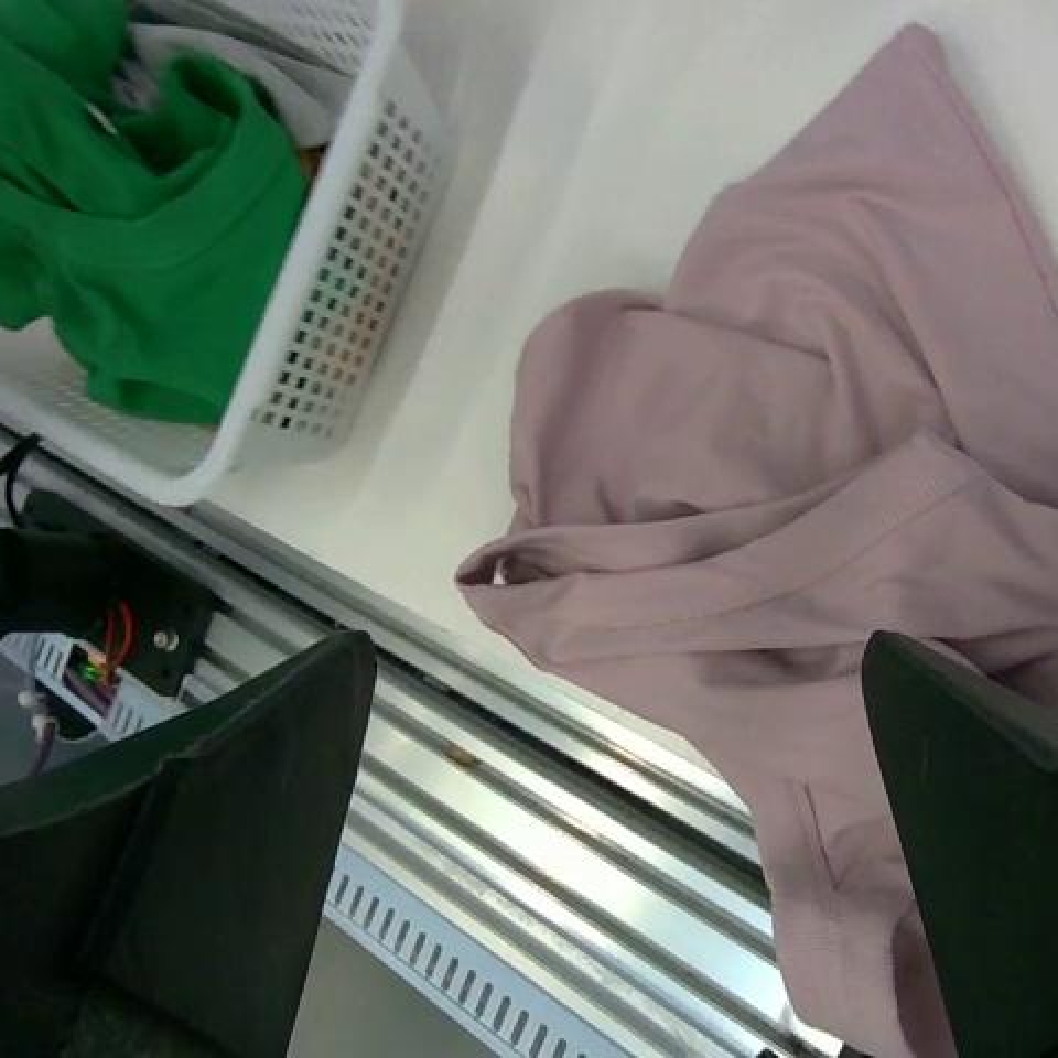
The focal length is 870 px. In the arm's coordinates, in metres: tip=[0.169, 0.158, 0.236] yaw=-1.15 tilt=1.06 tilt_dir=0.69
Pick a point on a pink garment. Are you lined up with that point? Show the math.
Pink garment: pixel (854, 435)
Going straight down, the gripper lands at: (841, 651)
Offset right in the image ≈ 0.002 m
Offset up in the image ≈ 0.088 m
Image right, in the arm's axes = (cos(yaw), sin(yaw)) = (cos(-1.15), sin(-1.15)) = (0.408, -0.913)
Image up, in the arm's axes = (-sin(yaw), cos(yaw)) = (0.913, 0.408)
Move = offset right * image right + offset up * image up = 0.002 * (0.408, -0.913) + 0.088 * (0.913, 0.408) = (0.081, 0.034) m
New position = tip + move = (0.169, 0.158) + (0.081, 0.034) = (0.250, 0.192) m
Length of the move = sqrt(0.081^2 + 0.034^2) = 0.088 m
Lined up (within 0.02 m)? 0.088 >= 0.02, so no
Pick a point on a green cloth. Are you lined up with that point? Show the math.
Green cloth: pixel (128, 225)
Going straight down, the gripper lands at: (841, 651)
Offset right in the image ≈ -0.292 m
Offset up in the image ≈ 0.191 m
Image right, in the arm's axes = (cos(yaw), sin(yaw)) = (cos(-1.15), sin(-1.15)) = (0.408, -0.913)
Image up, in the arm's axes = (-sin(yaw), cos(yaw)) = (0.913, 0.408)
Move = offset right * image right + offset up * image up = -0.292 * (0.408, -0.913) + 0.191 * (0.913, 0.408) = (0.055, 0.345) m
New position = tip + move = (0.169, 0.158) + (0.055, 0.345) = (0.224, 0.503) m
Length of the move = sqrt(0.055^2 + 0.345^2) = 0.349 m
Lined up (within 0.02 m)? 0.349 >= 0.02, so no
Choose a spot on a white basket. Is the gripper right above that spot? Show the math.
White basket: pixel (355, 247)
Going straight down, the gripper lands at: (841, 651)
Offset right in the image ≈ -0.217 m
Offset up in the image ≈ 0.191 m
Image right, in the arm's axes = (cos(yaw), sin(yaw)) = (cos(-1.15), sin(-1.15)) = (0.408, -0.913)
Image up, in the arm's axes = (-sin(yaw), cos(yaw)) = (0.913, 0.408)
Move = offset right * image right + offset up * image up = -0.217 * (0.408, -0.913) + 0.191 * (0.913, 0.408) = (0.086, 0.276) m
New position = tip + move = (0.169, 0.158) + (0.086, 0.276) = (0.255, 0.434) m
Length of the move = sqrt(0.086^2 + 0.276^2) = 0.289 m
Lined up (within 0.02 m)? 0.289 >= 0.02, so no
